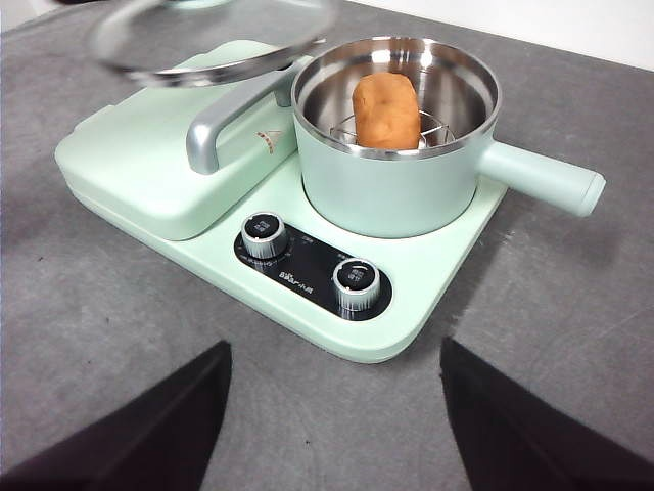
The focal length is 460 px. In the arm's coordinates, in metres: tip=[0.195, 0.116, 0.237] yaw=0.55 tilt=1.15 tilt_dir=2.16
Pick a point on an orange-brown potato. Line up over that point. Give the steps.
Orange-brown potato: at (385, 109)
Where the gripper would land: below the picture
Offset right in the picture ~ 0.031 m
Offset up in the picture ~ 0.245 m
Picture right, in the arm's axes = (cos(yaw), sin(yaw)) = (cos(0.55), sin(0.55)) = (0.853, 0.523)
Picture up, in the arm's axes = (-sin(yaw), cos(yaw)) = (-0.523, 0.853)
Move = offset right * picture right + offset up * picture up = 0.031 * (0.853, 0.523) + 0.245 * (-0.523, 0.853) = (-0.102, 0.225) m
New position = tip + move = (0.195, 0.116) + (-0.102, 0.225) = (0.093, 0.341) m
Distance to move = sqrt((-0.102)**2 + 0.225**2) = 0.247 m
Already lined up (within 0.02 m)? 0.247 >= 0.02, so no
